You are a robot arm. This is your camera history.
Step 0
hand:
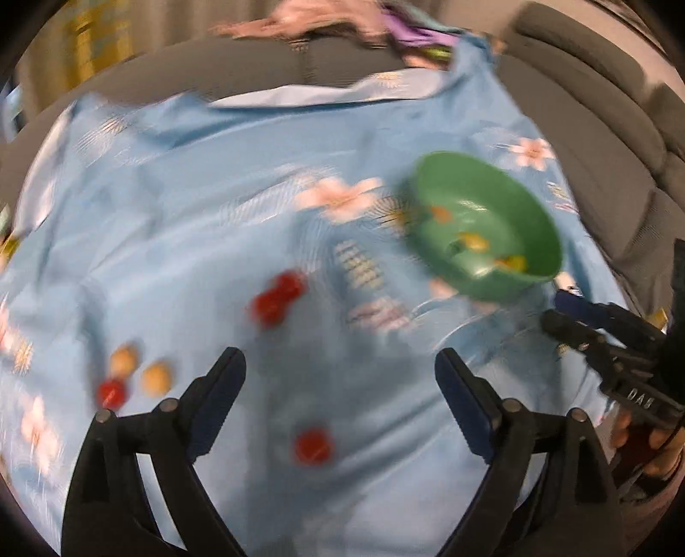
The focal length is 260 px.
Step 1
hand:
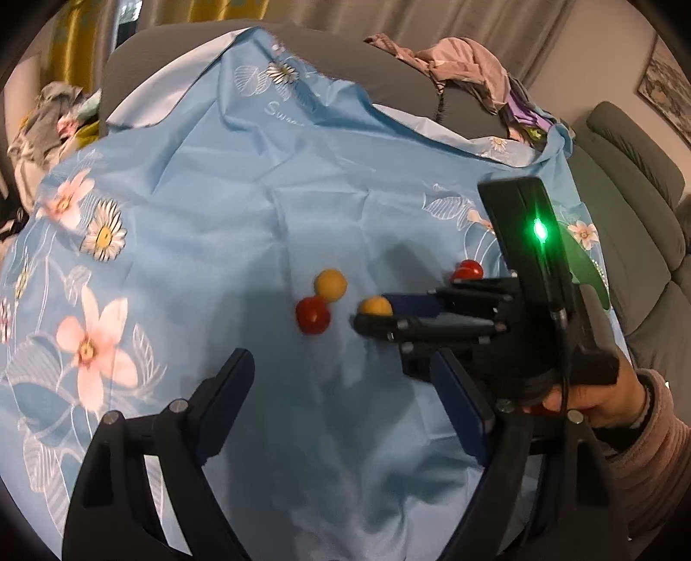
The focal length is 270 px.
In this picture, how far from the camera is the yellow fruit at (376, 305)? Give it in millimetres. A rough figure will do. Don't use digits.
Two hundred two millimetres
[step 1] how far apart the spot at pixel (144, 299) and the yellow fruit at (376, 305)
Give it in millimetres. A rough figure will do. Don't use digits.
One hundred seventy-nine millimetres
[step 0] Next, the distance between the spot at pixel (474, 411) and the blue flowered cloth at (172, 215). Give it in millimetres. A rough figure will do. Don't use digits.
Three hundred thirty millimetres
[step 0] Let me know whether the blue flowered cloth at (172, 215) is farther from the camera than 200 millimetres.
Yes
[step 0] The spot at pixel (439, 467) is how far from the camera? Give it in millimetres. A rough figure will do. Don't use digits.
One hundred fifty-six millimetres
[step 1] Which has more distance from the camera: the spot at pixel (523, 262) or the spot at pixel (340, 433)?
The spot at pixel (340, 433)
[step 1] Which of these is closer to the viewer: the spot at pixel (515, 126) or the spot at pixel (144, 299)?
The spot at pixel (144, 299)
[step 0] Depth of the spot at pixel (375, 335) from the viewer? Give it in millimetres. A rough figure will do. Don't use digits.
One hundred ninety-nine millimetres
